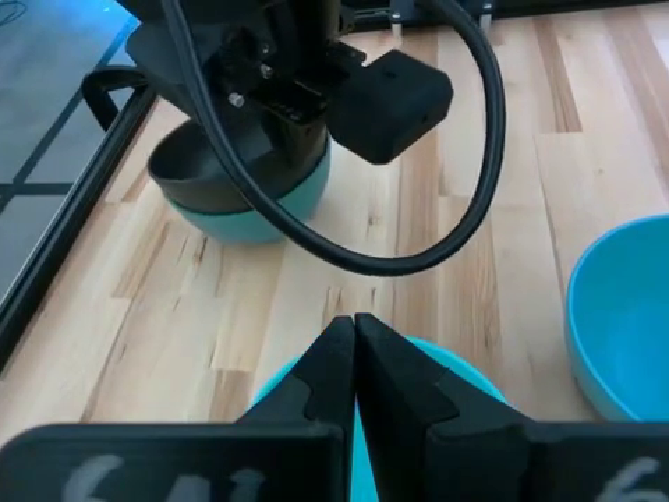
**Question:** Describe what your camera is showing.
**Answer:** A wooden surface holds several bowls, with black gripper fingers in the foreground and another black mechanical device with a looping cable near a stacked pair of bowls.

**Question:** As seen in the photo, which lies farther from the camera: pixel 333,357 or pixel 106,278?
**Answer:** pixel 106,278

**Question:** whether pixel 32,342 is farther from the viewer than pixel 475,69
**Answer:** no

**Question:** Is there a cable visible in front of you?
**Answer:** Yes, a black one.

**Question:** Give me the depth of the teal-green bowl near 236,226. A rough figure will do.
**Answer:** 35 centimeters

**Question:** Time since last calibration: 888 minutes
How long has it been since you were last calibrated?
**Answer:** It has been 888 minutes since the last calibration.

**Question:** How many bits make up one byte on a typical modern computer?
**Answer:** Eight bits

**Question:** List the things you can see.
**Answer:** Bowls, a black cable, robot parts, a wooden tabletop

